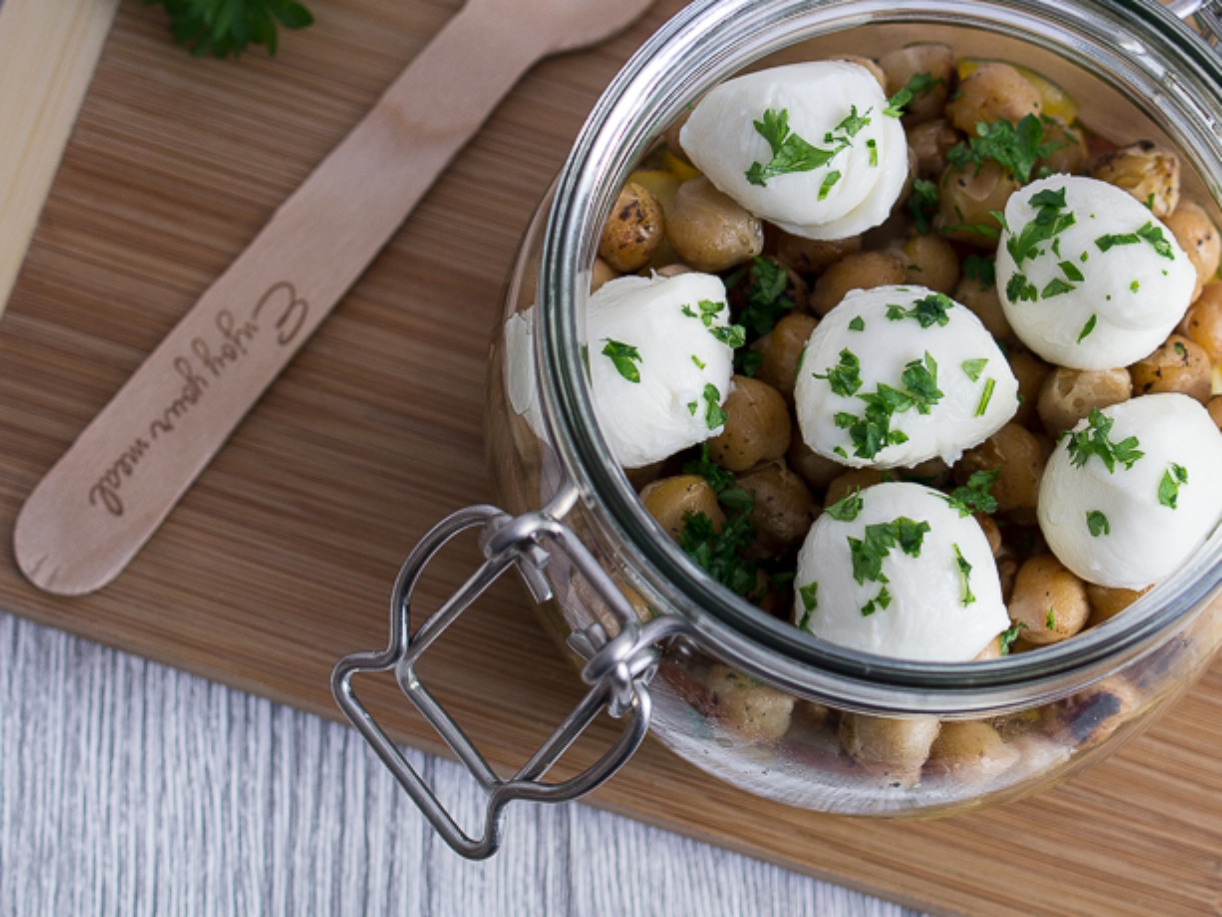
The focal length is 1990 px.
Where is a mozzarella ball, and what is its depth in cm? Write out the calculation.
Location: (802, 148)
Edge pixels: (690, 116), (906, 176)
Apparent span = sqrt((906 - 690)**2 + (176 - 116)**2) = 224 px
Real span ~ 2.8 cm
Depth = focal length * real span / apparent span = 1990 * 2.8 / 224 = 24.9 cm
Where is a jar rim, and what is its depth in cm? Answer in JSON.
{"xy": [1043, 22], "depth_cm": 27.2}
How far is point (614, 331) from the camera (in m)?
0.24
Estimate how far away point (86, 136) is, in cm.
31.7
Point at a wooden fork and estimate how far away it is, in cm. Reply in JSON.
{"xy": [409, 138], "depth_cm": 31.4}
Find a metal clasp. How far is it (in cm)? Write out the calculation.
Location: (591, 638)
Edge pixels: (415, 802), (587, 551)
Apparent span = sqrt((587 - 415)**2 + (802 - 551)**2) = 304 px
Real span ~ 3.6 cm
Depth = focal length * real span / apparent span = 1990 * 3.6 / 304 = 23.6 cm
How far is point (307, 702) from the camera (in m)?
0.30
